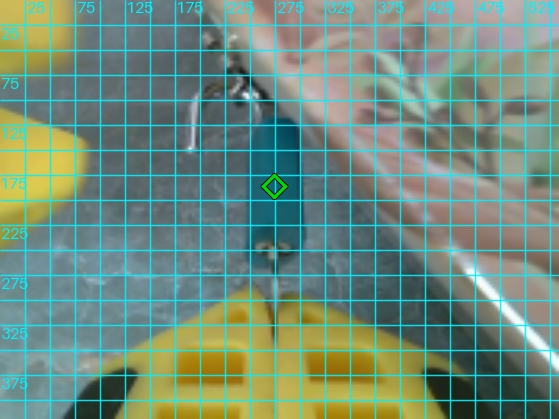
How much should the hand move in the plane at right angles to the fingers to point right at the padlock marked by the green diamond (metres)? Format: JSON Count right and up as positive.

{"right_m": -0.001, "up_m": 0.022}

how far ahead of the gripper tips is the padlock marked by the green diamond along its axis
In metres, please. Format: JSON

{"estimate_m": 0.014}

